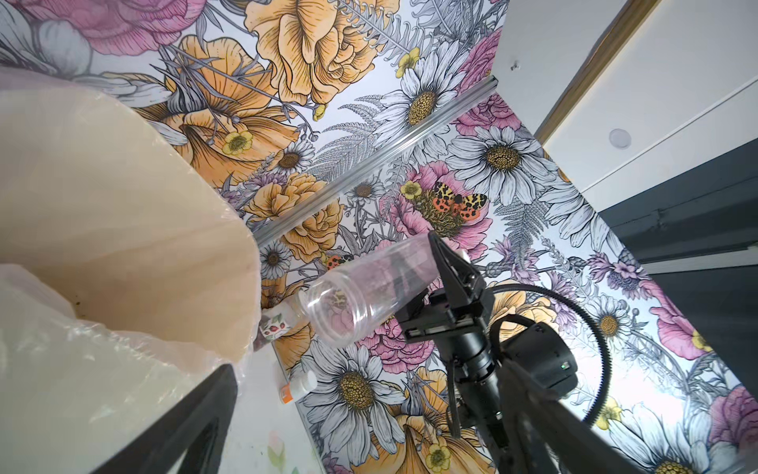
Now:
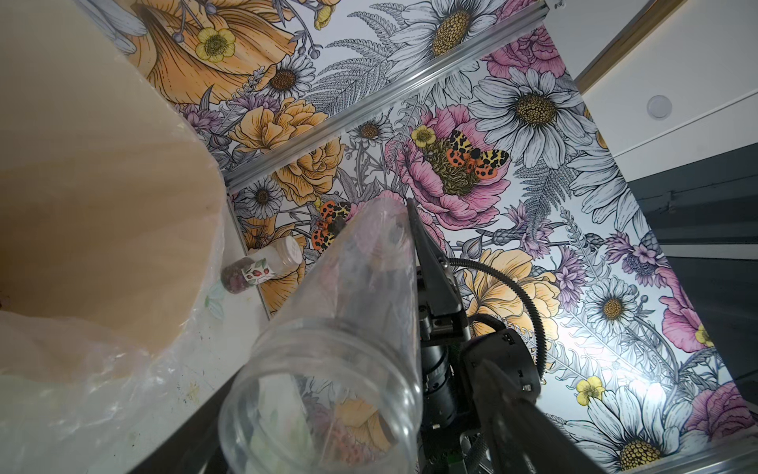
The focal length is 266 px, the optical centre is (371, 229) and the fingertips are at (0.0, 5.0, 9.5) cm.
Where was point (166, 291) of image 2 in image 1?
[230, 328]
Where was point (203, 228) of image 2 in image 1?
[248, 282]
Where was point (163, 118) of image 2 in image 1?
[215, 206]
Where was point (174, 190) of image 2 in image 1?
[221, 257]
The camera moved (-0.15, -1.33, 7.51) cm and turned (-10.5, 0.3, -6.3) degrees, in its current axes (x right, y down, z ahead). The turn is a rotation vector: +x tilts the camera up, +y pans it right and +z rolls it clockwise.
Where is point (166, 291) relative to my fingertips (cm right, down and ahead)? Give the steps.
Same point in image 1: (230, 328)
Lens distortion: small
With the camera's turn undone = (230, 328) rotated by (10.5, -0.3, 6.3) degrees = (227, 261)
Parallax in x = 227 - 166 = 61 px
Pixels from centre = 227 - 371 = -144 px
Depth = (focal length * move right - pixels from centre * move ahead) / parallax = (266 * (-0.15) - (-144) * 7.51) / 61 = (-39.9 - (-1081.44)) / 61 = 1041.54 / 61 = 17.1 cm
Right of the camera: about -13.2 cm
Down from the camera: about 3.7 cm
Offset = (right, down, depth) - fingertips = (-13.2, 3.7, 17.1) - (0.0, 5.0, 9.5) = (-13.2, -1.3, 7.6) cm
Would the fingertips close on that exact spot? no
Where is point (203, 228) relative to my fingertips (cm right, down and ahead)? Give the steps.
Same point in image 1: (248, 282)
Lens distortion: small
With the camera's turn undone = (248, 282) rotated by (10.5, -0.3, 6.3) degrees = (246, 219)
Parallax in x = 246 - 203 = 43 px
Pixels from centre = 246 - 371 = -125 px
Depth = (focal length * move right - pixels from centre * move ahead) / parallax = (266 * (-0.15) - (-125) * 7.51) / 43 = (-39.9 - (-938.75)) / 43 = 898.85 / 43 = 20.9 cm
Right of the camera = (x - centre x) * depth / focal length = (203 - 371) * 20.9 / 266 = -13.2 cm
Down from the camera = (y - centre y) * depth / focal length = (228 - 229) * 20.9 / 266 = -0.1 cm
Offset = (right, down, depth) - fingertips = (-13.2, -0.1, 20.9) - (0.0, 5.0, 9.5) = (-13.2, -5.1, 11.4) cm
Would the fingertips close on that exact spot? no
